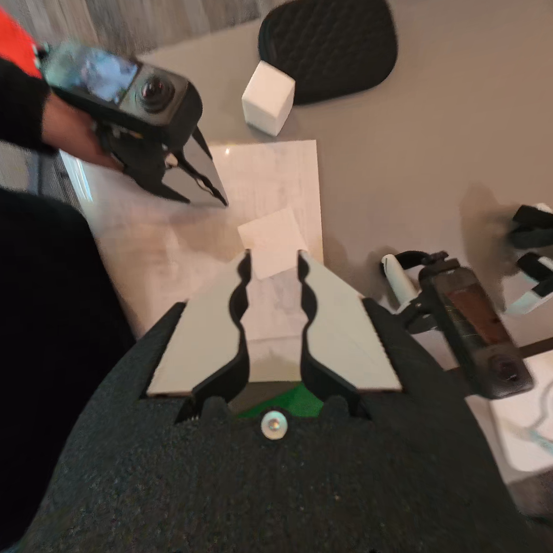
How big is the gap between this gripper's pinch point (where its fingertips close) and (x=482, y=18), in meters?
0.49

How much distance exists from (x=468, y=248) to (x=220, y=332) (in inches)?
15.99

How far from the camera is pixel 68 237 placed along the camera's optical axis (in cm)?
28.6

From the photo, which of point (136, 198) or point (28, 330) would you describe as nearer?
point (28, 330)

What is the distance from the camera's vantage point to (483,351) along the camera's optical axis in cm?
19.7

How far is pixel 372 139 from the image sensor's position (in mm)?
336

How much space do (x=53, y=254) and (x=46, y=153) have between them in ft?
0.34

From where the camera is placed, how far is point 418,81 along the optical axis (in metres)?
0.33

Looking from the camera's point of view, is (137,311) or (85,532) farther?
(137,311)

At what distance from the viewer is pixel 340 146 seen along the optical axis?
13.21 inches

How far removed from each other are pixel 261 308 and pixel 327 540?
0.30 m

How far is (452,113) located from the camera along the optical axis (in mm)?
336

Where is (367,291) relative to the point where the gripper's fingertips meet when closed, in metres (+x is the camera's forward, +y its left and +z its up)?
(0.191, -0.136, -0.036)

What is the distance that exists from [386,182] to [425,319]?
204 millimetres

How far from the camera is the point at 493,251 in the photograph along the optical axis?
0.34 m

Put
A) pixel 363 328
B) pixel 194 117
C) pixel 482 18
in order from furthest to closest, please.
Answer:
1. pixel 482 18
2. pixel 194 117
3. pixel 363 328

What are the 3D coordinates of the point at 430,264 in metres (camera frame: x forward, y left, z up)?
(0.228, -0.151, 0.011)

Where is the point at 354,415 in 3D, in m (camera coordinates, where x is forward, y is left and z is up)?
(0.066, -0.022, -0.040)

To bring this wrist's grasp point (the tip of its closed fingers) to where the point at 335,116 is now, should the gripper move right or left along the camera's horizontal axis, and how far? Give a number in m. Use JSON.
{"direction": "right", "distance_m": 0.085}

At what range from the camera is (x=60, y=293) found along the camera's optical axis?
0.25 m

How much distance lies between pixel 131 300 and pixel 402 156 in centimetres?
43.6

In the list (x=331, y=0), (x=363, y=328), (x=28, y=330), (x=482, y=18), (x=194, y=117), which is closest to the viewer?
(x=363, y=328)

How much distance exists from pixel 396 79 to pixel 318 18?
0.13 m

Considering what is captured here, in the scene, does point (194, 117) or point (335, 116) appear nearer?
point (194, 117)

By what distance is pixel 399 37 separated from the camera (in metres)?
0.33

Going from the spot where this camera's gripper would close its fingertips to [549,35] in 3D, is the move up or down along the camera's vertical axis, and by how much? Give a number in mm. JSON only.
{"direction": "up", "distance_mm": 332}

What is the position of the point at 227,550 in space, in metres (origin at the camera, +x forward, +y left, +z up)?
(0.036, 0.008, -0.043)
